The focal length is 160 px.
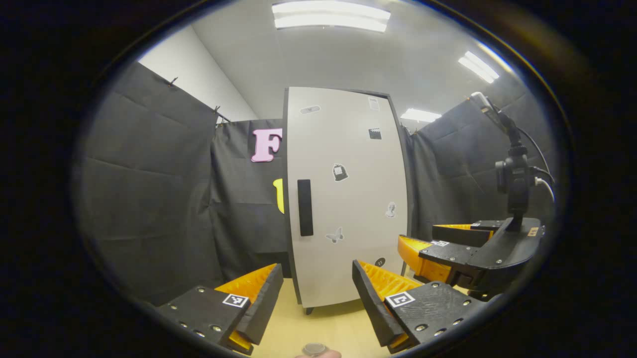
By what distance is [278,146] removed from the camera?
1.324 metres

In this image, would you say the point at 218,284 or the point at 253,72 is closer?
the point at 218,284

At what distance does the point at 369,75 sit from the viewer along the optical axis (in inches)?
67.97

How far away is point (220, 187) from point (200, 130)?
0.590m

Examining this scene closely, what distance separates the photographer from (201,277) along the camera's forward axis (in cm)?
70.9

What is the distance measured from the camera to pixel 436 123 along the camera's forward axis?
1011 mm

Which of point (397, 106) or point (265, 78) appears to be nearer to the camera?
point (265, 78)

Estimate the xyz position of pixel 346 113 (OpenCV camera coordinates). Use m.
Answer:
(0.106, -0.275, 0.518)

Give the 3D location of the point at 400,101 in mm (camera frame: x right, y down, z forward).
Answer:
(1465, -1577, 2158)

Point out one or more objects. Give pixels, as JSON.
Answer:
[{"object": "cabinet door", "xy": [348, 199]}, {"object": "wooden desk", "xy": [328, 325]}]

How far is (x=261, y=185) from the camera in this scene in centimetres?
117.3

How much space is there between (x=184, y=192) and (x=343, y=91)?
1151mm

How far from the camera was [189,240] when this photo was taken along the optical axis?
29.29 inches

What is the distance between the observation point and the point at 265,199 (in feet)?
3.747

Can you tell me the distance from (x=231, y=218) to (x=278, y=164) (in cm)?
61.1

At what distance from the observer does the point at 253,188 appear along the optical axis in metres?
1.152

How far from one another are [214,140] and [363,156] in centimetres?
131.0

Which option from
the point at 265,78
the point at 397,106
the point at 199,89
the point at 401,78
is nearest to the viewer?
the point at 199,89
